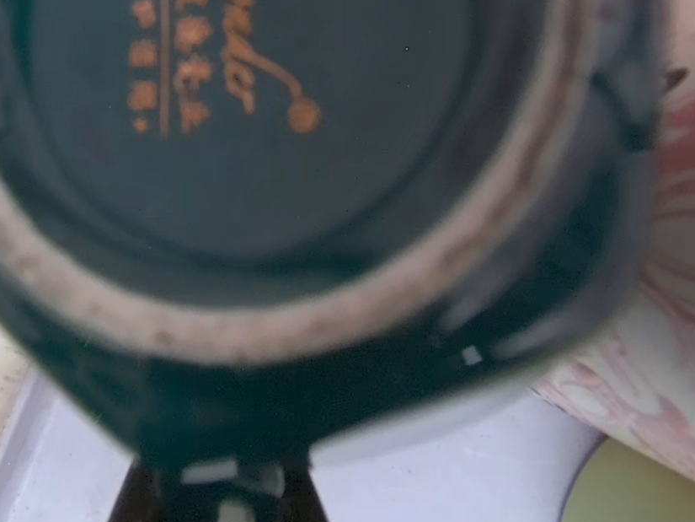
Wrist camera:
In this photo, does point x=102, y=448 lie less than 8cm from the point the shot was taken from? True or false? false
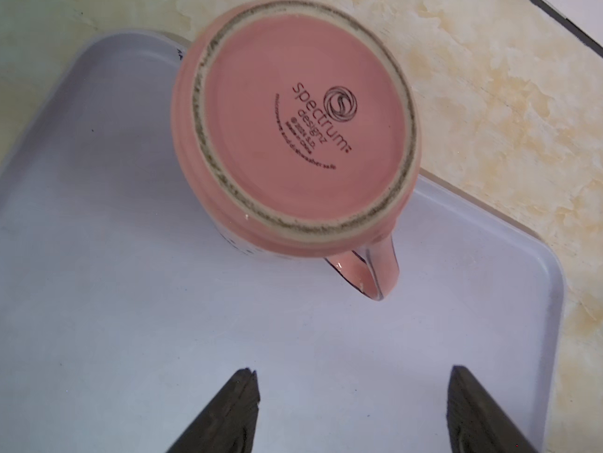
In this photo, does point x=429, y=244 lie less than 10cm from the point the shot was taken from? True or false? false
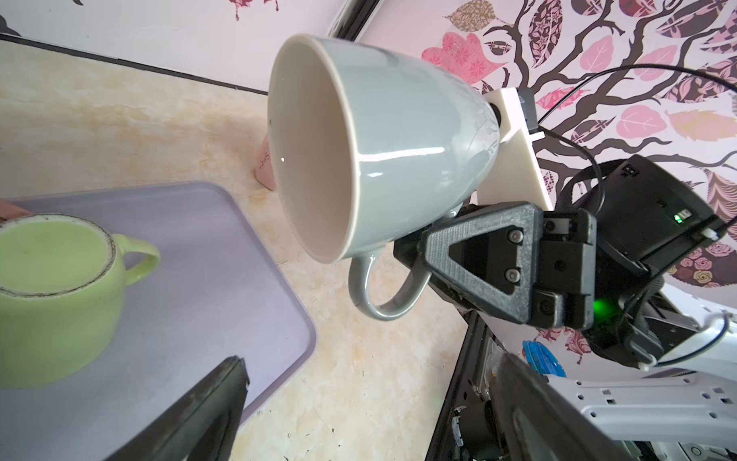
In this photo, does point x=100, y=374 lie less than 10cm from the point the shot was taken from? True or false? false
